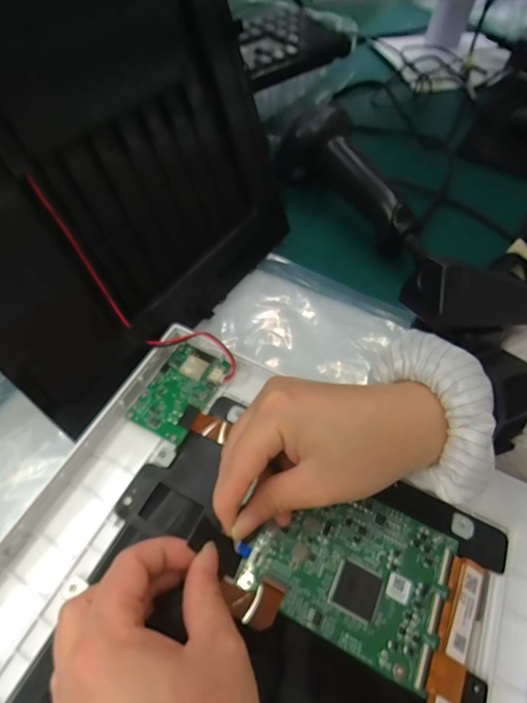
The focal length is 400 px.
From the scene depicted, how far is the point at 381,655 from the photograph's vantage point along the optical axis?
0.180m

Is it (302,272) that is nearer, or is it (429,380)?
(429,380)

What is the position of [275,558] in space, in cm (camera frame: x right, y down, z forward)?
(0.6, 10.4, 20.0)

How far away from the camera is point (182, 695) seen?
12.6 centimetres

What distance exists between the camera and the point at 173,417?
0.245 metres

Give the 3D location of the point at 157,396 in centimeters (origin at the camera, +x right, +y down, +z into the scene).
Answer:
(-6.7, 2.9, 25.3)

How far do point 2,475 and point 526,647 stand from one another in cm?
28.4

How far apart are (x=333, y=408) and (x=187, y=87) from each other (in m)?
0.242

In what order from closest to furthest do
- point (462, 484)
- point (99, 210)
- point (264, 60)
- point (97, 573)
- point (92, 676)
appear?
point (92, 676) < point (462, 484) < point (97, 573) < point (99, 210) < point (264, 60)

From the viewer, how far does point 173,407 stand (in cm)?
24.9

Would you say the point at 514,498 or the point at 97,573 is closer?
the point at 97,573

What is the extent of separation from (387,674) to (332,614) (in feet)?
0.104

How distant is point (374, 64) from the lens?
585mm

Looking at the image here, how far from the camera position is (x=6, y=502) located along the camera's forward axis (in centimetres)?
22.0

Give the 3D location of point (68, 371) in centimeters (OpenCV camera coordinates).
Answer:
(-10.7, 1.1, 21.8)

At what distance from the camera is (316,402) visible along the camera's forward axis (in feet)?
0.574

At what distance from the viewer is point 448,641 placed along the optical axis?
185 mm

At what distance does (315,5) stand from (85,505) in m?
0.562

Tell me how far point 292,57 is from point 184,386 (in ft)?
1.216

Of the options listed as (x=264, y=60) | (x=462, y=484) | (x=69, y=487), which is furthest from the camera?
(x=264, y=60)

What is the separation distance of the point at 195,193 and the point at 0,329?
0.186 m

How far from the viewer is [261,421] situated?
0.573ft
